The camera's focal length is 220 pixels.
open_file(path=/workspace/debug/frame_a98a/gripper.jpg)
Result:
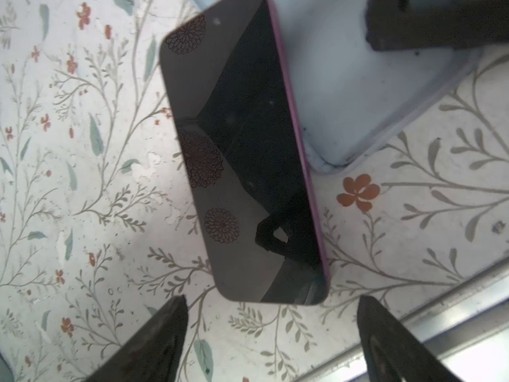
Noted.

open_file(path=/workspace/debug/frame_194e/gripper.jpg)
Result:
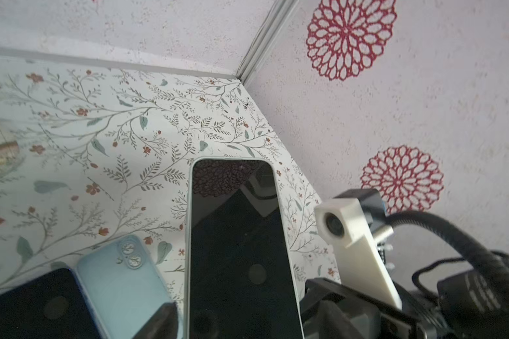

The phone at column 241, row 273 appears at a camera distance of 14.6 centimeters.
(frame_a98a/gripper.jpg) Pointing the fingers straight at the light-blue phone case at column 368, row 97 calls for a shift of 4.3 centimeters to the right and 7.4 centimeters up.
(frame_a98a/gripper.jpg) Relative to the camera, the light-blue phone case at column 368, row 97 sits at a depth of 10.3 centimeters.
